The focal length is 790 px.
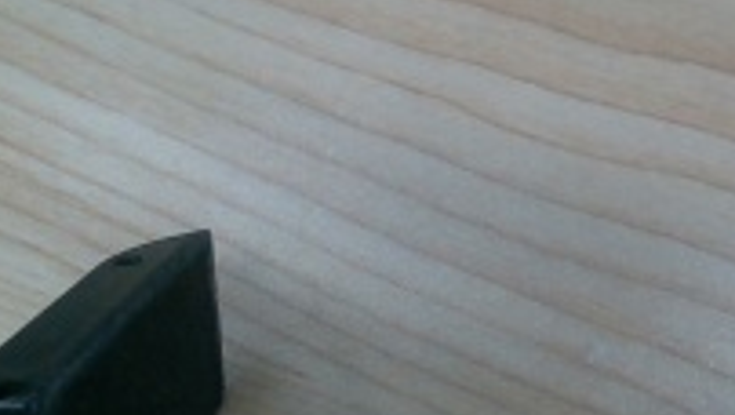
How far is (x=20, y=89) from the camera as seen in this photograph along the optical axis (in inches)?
5.27

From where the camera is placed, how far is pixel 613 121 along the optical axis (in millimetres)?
118

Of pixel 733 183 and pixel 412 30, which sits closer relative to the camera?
pixel 733 183

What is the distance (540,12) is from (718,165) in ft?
0.129

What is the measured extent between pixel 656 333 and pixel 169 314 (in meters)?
0.061

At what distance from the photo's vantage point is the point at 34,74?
0.444 ft

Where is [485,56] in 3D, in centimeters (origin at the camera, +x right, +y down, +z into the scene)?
(1.9, -2.4, 12.7)

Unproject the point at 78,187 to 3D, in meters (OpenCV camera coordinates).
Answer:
(-0.042, -0.003, 0.123)

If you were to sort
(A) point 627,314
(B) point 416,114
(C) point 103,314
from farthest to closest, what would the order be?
(B) point 416,114 → (A) point 627,314 → (C) point 103,314

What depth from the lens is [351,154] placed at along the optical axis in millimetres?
120

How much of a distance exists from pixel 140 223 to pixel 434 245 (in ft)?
0.140

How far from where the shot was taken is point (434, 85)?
0.125 m

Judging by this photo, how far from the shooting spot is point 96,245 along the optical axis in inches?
4.63

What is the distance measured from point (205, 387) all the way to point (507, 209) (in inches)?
1.90

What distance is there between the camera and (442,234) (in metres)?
0.112

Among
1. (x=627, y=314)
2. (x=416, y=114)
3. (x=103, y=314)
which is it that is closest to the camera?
(x=103, y=314)

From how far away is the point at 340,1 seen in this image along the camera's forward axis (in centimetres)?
13.6

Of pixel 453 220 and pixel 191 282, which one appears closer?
pixel 191 282

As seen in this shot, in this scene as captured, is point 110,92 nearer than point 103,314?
No

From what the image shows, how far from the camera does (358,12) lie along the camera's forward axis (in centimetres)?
13.5

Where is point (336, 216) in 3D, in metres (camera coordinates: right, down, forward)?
(-0.004, 0.001, 0.115)

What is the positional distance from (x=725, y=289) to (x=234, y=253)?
68 mm
